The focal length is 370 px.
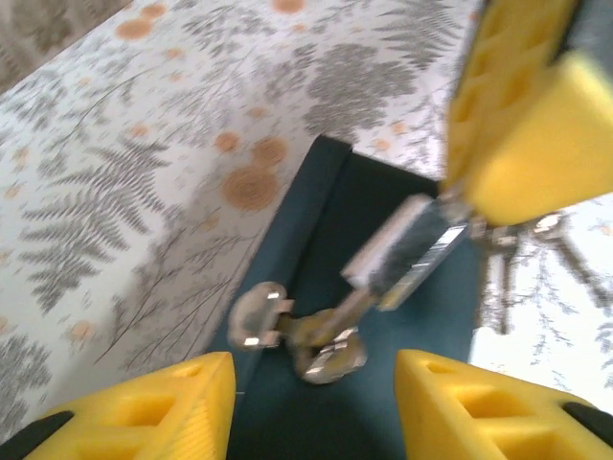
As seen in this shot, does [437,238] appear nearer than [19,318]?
Yes

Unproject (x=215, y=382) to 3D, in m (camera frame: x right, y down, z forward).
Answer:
(-0.019, 0.031, 0.077)

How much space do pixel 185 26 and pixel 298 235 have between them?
397 millimetres

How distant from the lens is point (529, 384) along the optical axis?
70 millimetres

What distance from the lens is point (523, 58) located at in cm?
8.6

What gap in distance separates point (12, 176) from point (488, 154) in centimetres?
35.8

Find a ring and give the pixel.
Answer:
[497,236]

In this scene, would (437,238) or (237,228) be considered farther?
(237,228)

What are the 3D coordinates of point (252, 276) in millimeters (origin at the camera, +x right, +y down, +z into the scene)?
(-19, 15, 123)

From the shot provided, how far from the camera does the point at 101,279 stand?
25.7 centimetres

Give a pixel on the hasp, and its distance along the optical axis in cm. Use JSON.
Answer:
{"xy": [310, 329], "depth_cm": 10.6}

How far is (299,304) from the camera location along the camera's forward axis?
0.12 metres

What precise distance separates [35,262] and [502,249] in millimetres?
296

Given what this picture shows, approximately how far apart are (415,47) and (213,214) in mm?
296

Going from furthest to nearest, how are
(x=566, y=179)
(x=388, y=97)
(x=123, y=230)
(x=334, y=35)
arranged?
(x=334, y=35)
(x=388, y=97)
(x=123, y=230)
(x=566, y=179)

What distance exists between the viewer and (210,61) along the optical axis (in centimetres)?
38.7

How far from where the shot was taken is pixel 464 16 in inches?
17.55

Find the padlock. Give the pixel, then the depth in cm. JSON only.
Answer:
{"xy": [407, 251], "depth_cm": 8.6}

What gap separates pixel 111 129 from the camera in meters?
0.33

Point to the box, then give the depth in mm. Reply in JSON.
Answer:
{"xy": [383, 402], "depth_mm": 109}

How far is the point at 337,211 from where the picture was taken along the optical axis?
13.9 cm
